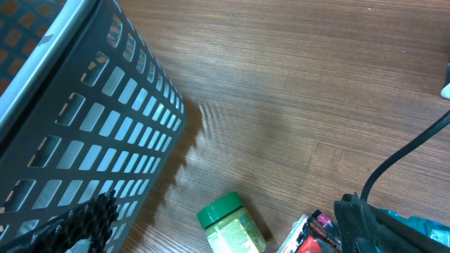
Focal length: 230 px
1. State the gripper-frame displacement from the fingertips to the green-lidded jar at [232, 231]. Give it in m.
right by 0.009 m, down by 0.169 m and forward by 0.126 m
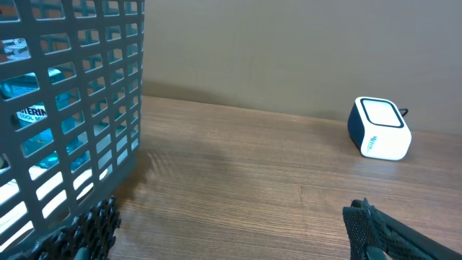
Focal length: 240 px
2. State the gripper-frame displacement from the fingertips to the grey basket at [98, 28]. Give it in m.
left by 0.119 m, up by 0.063 m and forward by 0.156 m
